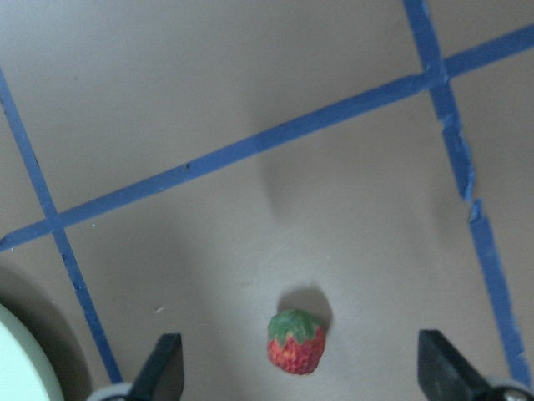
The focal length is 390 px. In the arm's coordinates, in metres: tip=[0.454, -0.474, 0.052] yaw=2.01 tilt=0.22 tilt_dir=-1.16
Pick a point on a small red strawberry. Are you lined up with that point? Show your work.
Small red strawberry: at (297, 338)
Where the gripper would land: (313, 297)
Error right in the image ≈ -0.007 m
Error up in the image ≈ -0.017 m
Image right, in the arm's axes = (cos(yaw), sin(yaw)) = (cos(2.01), sin(2.01)) = (-0.425, 0.905)
Image up, in the arm's axes = (-sin(yaw), cos(yaw)) = (-0.905, -0.425)
Move = error right × image right + error up × image up = -0.007 × (-0.425, 0.905) + (-0.017) × (-0.905, -0.425) = (0.018, 0.001) m
Goal = tip + move = (0.454, -0.474) + (0.018, 0.001) = (0.472, -0.473) m
Length of the move = √(0.018² + 0.001²) = 0.018 m
Lined up (within 0.02 m)? 0.018 < 0.02, so yes
